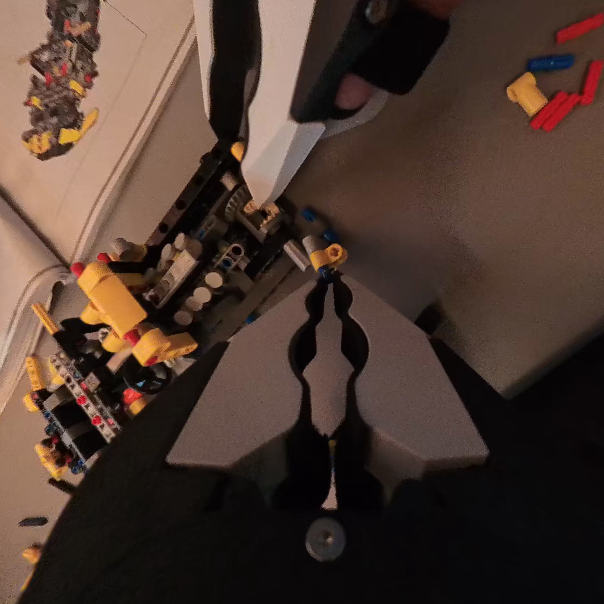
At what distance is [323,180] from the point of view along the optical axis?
0.171 meters

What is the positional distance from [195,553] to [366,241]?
14.2cm

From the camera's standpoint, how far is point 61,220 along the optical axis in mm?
243

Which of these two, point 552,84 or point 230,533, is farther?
point 552,84

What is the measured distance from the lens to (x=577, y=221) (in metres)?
0.128

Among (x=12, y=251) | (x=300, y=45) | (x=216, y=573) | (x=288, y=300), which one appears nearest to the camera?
(x=216, y=573)

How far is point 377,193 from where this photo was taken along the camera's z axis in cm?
16.1

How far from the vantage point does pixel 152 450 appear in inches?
2.70

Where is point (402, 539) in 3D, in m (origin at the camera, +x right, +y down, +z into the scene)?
(0.015, 0.036, 0.048)

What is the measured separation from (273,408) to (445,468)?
0.038 m

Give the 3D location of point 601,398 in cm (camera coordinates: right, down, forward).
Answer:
(11.5, 3.7, 11.5)

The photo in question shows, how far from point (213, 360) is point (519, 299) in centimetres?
13.1

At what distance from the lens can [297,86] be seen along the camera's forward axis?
9.8 cm

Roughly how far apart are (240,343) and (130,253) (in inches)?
4.33

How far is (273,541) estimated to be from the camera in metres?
0.049

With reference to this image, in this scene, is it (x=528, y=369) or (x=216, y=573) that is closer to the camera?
(x=216, y=573)

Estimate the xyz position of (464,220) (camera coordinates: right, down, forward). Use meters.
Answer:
(0.076, -0.037, 0.146)

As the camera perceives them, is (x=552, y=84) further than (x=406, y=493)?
Yes

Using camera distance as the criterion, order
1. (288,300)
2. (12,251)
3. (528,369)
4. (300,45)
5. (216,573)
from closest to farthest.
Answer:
1. (216,573)
2. (300,45)
3. (288,300)
4. (528,369)
5. (12,251)

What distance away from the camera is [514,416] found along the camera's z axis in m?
0.068

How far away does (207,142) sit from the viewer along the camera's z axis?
0.197 m

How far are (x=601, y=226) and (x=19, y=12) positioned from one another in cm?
36.5

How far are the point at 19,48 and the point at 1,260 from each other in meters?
0.142
